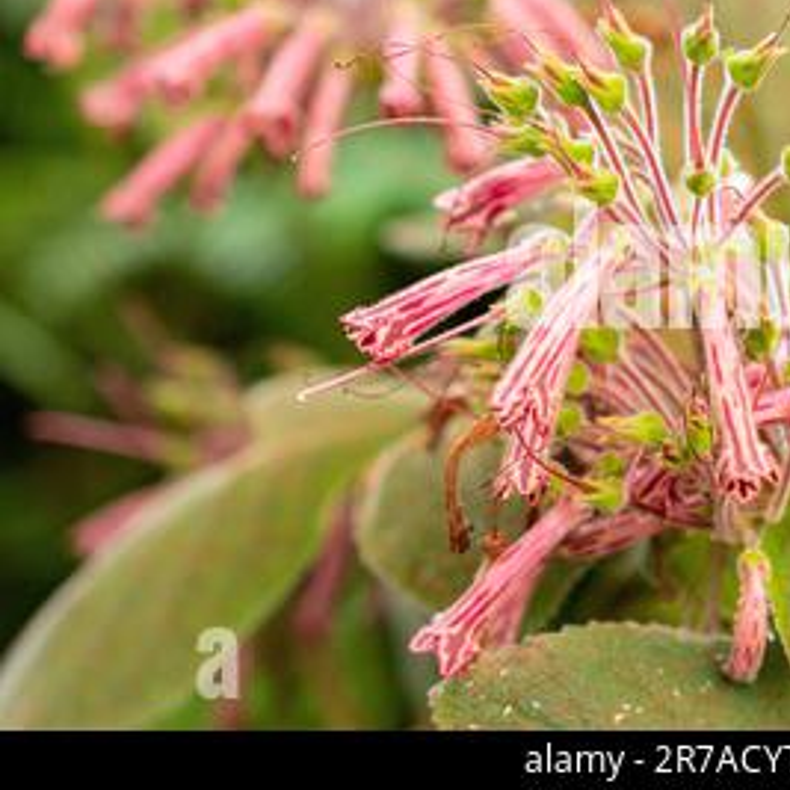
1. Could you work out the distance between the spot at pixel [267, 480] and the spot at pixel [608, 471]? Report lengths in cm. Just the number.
13.2
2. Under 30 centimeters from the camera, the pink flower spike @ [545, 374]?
Nope
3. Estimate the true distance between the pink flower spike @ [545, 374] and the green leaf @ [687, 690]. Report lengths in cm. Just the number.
5.4
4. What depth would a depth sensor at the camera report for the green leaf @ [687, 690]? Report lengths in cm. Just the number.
43.3
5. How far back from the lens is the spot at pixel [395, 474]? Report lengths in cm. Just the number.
49.0
